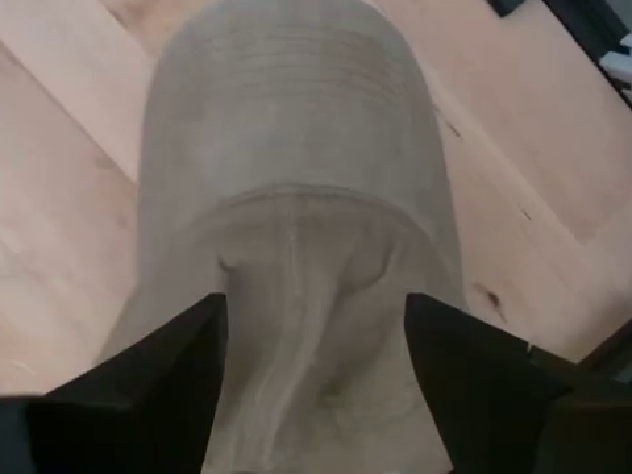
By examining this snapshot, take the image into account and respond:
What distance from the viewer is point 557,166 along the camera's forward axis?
0.691ft

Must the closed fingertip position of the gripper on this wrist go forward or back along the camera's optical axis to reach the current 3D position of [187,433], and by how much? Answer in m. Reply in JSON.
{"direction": "back", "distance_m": 0.038}

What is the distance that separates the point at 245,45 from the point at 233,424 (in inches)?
5.47

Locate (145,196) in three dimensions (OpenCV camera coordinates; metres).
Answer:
(-0.076, -0.018, 0.185)

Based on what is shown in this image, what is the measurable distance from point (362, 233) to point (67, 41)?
0.16 metres

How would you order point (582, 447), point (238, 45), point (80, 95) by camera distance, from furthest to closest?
point (80, 95) → point (238, 45) → point (582, 447)

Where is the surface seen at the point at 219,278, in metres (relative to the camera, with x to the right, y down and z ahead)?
(-0.033, 0.014, 0.141)

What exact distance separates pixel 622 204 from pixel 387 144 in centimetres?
13.0

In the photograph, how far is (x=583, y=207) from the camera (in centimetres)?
21.3

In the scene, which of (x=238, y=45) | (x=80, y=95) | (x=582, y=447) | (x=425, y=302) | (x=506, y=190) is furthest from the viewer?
(x=506, y=190)

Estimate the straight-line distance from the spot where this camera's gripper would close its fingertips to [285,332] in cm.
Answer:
4.0

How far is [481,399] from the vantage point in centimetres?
7.5

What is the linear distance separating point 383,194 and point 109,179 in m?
0.13

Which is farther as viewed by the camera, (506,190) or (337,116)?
(506,190)

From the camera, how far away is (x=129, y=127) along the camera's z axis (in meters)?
0.19

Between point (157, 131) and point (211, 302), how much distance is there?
10.7cm

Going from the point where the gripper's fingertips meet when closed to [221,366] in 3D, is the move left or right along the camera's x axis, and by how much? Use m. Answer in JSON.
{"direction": "left", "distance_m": 0.023}

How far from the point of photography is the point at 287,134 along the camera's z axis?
0.496 feet

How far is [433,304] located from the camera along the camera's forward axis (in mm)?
96

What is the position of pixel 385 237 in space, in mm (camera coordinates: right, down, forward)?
(24, 0, 156)

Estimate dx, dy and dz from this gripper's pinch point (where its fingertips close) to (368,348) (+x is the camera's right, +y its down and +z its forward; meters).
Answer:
(0.018, 0.020, 0.046)

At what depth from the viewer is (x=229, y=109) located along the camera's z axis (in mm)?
153

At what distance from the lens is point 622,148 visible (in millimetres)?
212

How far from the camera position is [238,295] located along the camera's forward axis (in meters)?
0.14

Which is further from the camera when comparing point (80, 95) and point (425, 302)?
point (80, 95)

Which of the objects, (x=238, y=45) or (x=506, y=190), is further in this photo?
(x=506, y=190)

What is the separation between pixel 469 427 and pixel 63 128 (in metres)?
0.20
